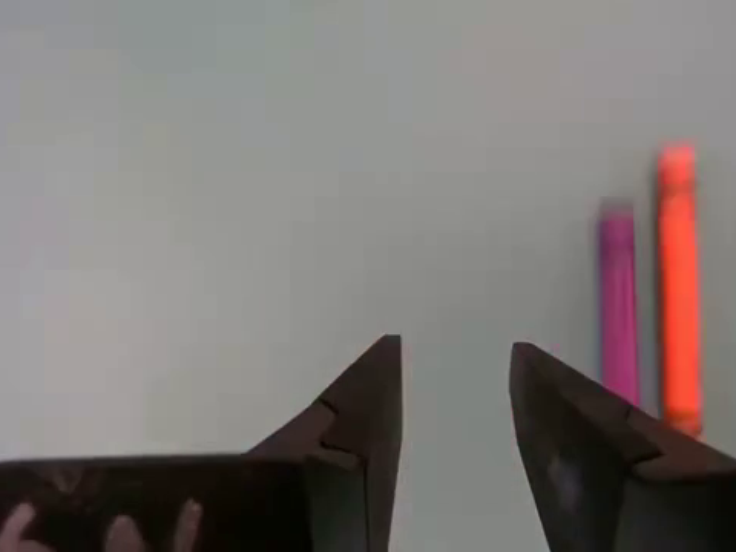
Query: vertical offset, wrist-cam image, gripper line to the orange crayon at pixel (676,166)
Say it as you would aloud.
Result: Up four centimetres
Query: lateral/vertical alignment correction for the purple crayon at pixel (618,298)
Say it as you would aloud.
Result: Right four centimetres and up one centimetre
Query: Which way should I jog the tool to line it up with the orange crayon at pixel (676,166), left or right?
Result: Right
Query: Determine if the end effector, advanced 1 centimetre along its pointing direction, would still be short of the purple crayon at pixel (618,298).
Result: Yes
